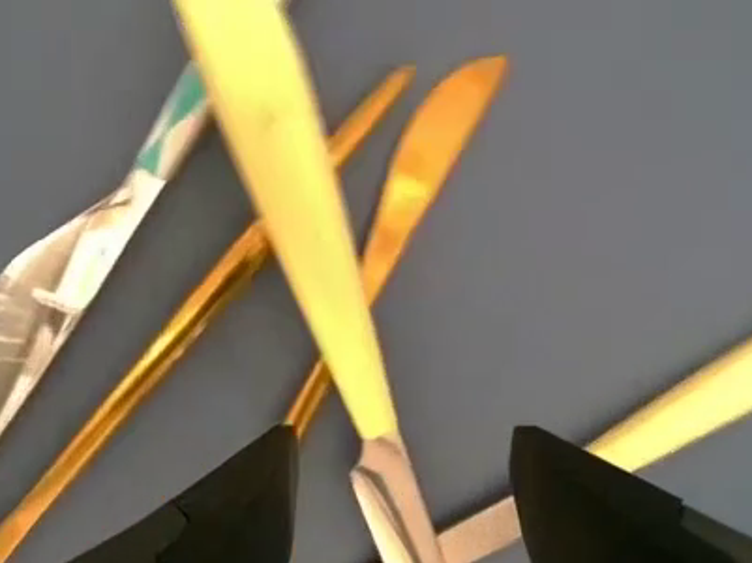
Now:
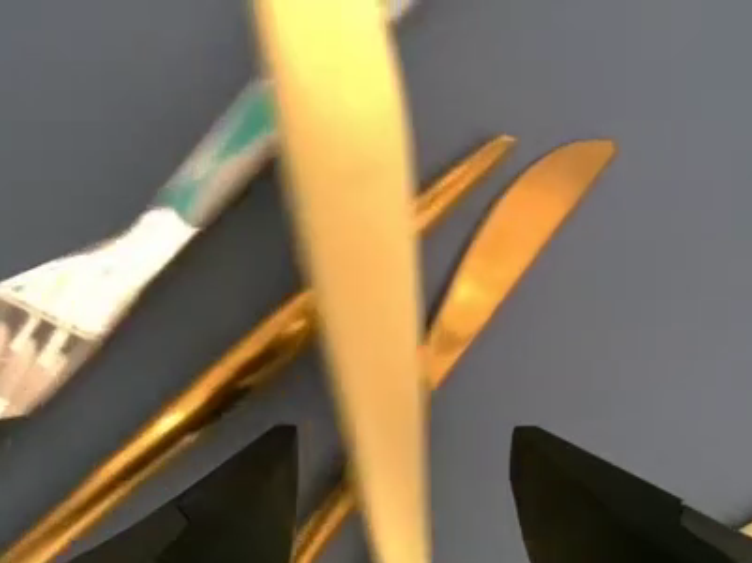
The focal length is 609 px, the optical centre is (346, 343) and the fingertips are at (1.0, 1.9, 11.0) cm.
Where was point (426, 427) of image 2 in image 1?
[375, 328]
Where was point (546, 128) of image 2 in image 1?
[442, 48]
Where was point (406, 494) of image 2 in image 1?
[368, 382]
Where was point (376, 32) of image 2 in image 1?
[276, 22]
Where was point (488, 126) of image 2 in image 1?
[389, 59]
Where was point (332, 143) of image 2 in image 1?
[252, 116]
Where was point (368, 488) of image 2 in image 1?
[336, 378]
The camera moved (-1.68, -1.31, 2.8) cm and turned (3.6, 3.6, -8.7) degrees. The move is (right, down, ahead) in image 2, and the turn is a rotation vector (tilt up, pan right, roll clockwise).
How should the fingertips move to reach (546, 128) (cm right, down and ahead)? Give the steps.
In image 1: (442, 48)
Lens distortion: small
Without the rotation = (442, 48) rotated by (-3.6, -3.6, 8.7) degrees = (440, 111)
Parallax in x = 440 - 546 = -106 px
Pixels from centre = 440 - 346 = 94 px
Depth = (focal length · move right - pixels from centre · move ahead) / parallax = (609 · (-1.68) - 94 · 2.8) / (-106) = (-1023.12 - 263.2) / (-106) = -1286.32 / (-106) = 12.1 cm
Right of the camera = (x - centre x) · depth / focal length = (546 - 346) · 12.1 / 609 = 4.0 cm
Down from the camera = (y - centre y) · depth / focal length = (128 - 343) · 12.1 / 609 = -4.3 cm
Offset = (right, down, depth) - fingertips = (4.0, -4.3, 12.1) - (1.0, 1.9, 11.0) = (3.0, -6.2, 1.1) cm
Is that point where the fingertips would close? no
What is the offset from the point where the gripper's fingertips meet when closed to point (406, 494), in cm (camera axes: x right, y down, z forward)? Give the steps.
In image 1: (368, 382)
Lens distortion: small
Without the rotation = (368, 382) rotated by (-3.6, -3.6, 8.7) degrees = (321, 420)
Parallax in x = 321 - 406 = -85 px
Pixels from centre = 321 - 346 = -25 px
Depth = (focal length · move right - pixels from centre · move ahead) / parallax = (609 · (-1.68) - (-25) · 2.8) / (-85) = (-1023.12 - (-70)) / (-85) = -953.12 / (-85) = 11.2 cm
Right of the camera = (x - centre x) · depth / focal length = (406 - 346) · 11.2 / 609 = 1.1 cm
Down from the camera = (y - centre y) · depth / focal length = (494 - 343) · 11.2 / 609 = 2.8 cm
Offset = (right, down, depth) - fingertips = (1.1, 2.8, 11.2) - (1.0, 1.9, 11.0) = (0.1, 0.9, 0.2) cm
Is that point where the fingertips would close? yes
